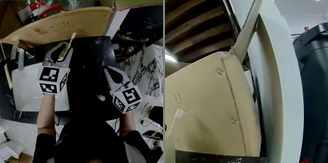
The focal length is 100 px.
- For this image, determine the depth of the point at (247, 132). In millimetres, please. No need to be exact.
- 262 mm
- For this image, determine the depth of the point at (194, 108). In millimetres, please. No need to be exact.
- 249 mm
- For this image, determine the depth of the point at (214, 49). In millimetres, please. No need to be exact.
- 1843 mm
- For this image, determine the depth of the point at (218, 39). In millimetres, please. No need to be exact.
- 1837 mm
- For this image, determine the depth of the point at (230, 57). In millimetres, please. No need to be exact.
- 255 mm
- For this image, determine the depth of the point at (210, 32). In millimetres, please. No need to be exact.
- 1659 mm
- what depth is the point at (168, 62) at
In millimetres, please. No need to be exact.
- 477 mm
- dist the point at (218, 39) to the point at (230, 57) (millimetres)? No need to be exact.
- 1766 mm
